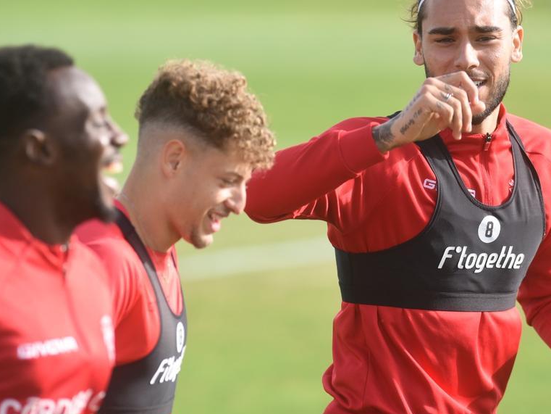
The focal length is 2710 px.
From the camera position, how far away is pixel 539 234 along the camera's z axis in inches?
406

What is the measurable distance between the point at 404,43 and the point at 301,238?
35.2 m

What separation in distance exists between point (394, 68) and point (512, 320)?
46527 millimetres

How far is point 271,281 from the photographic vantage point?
2654 centimetres

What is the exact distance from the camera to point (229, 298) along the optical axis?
2549 cm

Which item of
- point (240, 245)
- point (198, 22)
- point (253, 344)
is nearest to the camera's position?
point (253, 344)

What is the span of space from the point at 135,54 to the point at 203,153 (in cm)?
5136

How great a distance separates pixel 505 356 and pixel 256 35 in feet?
186

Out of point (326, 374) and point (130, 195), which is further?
point (326, 374)

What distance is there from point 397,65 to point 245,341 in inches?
1374

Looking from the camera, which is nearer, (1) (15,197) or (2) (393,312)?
(1) (15,197)

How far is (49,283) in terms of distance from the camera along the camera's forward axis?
23.0 feet

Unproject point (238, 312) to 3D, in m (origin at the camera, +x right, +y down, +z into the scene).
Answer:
(-0.34, 0.95, 24.65)

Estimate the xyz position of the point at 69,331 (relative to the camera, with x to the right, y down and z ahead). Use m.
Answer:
(-0.53, 0.32, 7.00)

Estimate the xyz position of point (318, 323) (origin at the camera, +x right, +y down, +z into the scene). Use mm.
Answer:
(382, 1025, 23860)

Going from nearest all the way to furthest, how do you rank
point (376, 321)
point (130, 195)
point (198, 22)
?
point (130, 195) < point (376, 321) < point (198, 22)

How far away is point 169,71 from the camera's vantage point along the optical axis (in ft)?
27.3

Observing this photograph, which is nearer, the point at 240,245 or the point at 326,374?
the point at 326,374

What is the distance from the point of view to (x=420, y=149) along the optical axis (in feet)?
32.7

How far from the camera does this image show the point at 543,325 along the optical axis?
1087 cm

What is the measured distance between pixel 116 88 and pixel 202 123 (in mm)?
42375

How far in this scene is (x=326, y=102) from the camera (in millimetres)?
48300

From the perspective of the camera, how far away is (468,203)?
992 cm
